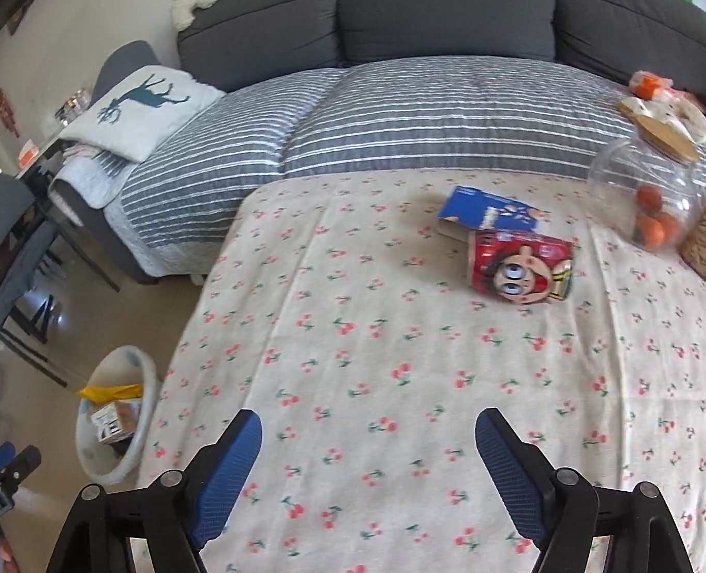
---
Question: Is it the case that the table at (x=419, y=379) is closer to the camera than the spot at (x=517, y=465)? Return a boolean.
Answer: False

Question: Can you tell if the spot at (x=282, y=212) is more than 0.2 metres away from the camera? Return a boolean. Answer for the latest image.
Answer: True

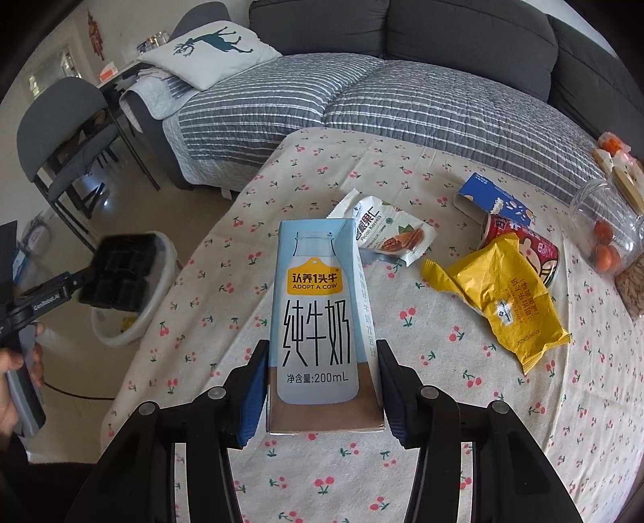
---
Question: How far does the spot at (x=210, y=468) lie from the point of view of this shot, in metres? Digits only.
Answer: 0.044

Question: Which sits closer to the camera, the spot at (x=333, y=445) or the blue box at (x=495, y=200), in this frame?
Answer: spot at (x=333, y=445)

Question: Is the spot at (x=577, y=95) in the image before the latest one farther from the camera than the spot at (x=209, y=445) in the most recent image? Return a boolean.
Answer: True

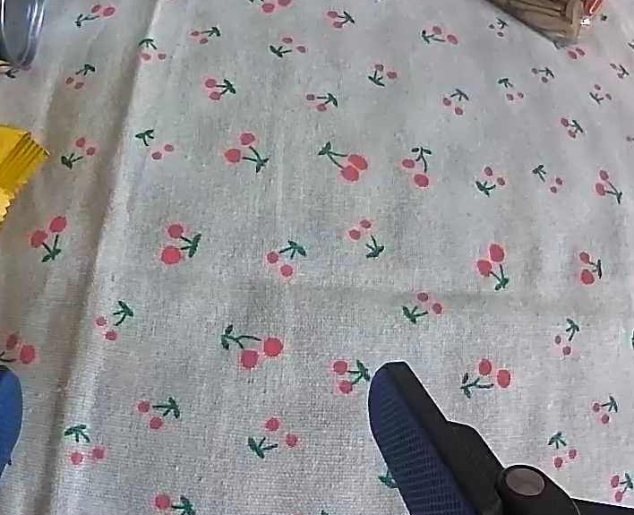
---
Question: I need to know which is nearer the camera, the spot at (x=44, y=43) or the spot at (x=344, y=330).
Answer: spot at (x=344, y=330)

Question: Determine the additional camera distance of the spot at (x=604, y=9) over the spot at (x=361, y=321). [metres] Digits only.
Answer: 0.098

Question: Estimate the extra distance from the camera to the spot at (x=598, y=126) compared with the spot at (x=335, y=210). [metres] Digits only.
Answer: 0.041

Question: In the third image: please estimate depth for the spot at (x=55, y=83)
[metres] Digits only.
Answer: 0.196

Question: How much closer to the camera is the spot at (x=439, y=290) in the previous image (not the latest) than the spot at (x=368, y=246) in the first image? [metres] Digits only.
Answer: 0.117

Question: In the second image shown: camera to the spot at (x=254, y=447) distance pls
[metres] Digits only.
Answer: 0.156

